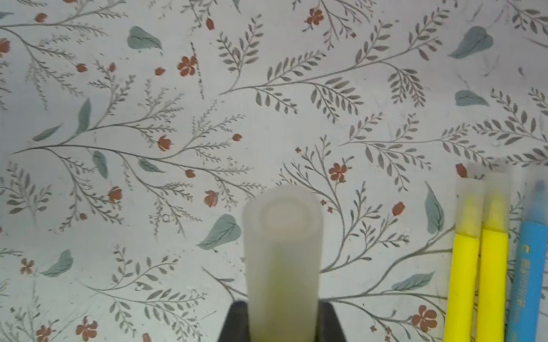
**Question:** Work out how far the blue pen at pixel [526, 295] is from the camera's viewpoint.
**Answer:** 9.0 inches

**Question:** Does the spot at [479, 150] appear closer to the camera than the spot at [66, 7] in this picture? Yes or no?
**Answer:** yes

**Question:** Would the spot at [253, 294] be more than 1.6 inches from the camera in this shot? Yes or no?
**Answer:** yes

**Question:** what depth is the tabletop at pixel [109, 34] at
**Answer:** 11.5 inches

**Question:** what depth is the spot at [61, 257] at
**Answer:** 11.5 inches

**Question:** Would you say the spot at [237, 40] lies more than 5 inches from where the camera is? Yes or no?
**Answer:** yes

